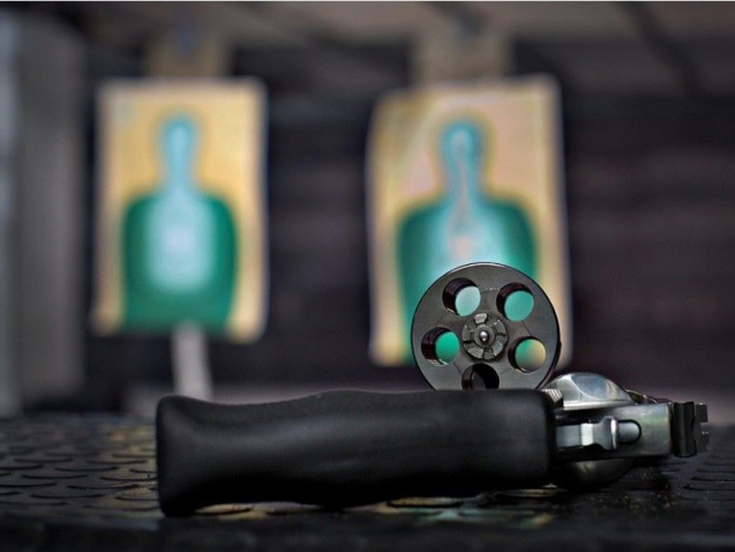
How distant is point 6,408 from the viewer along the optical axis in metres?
3.10

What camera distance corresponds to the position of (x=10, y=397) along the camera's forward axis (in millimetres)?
3112

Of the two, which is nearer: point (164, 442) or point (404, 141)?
point (164, 442)

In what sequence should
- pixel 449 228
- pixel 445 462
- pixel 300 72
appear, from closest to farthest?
pixel 445 462 < pixel 449 228 < pixel 300 72

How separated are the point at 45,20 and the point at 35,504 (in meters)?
3.15

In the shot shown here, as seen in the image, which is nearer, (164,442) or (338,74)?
(164,442)

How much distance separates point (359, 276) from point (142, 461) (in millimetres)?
4167

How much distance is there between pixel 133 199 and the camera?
11.8 feet

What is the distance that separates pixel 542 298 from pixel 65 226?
3053mm

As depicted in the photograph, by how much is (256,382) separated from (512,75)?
5.77 ft

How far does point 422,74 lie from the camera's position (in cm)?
382

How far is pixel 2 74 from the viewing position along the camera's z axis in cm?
321

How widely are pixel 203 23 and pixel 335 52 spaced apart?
67 centimetres

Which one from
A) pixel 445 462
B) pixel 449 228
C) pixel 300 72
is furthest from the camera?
pixel 300 72

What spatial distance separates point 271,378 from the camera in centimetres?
478

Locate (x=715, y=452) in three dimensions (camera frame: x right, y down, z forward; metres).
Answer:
(0.21, 0.11, 0.67)

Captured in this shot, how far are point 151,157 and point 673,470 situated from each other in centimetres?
317

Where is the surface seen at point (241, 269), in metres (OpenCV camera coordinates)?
(-0.41, -0.02, 3.60)

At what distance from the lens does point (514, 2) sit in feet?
11.4

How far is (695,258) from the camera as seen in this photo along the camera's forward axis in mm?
4638

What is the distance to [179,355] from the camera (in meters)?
3.87

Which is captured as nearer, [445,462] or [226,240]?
[445,462]

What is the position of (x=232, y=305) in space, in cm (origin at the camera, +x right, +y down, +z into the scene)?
(-44, 10, 360)
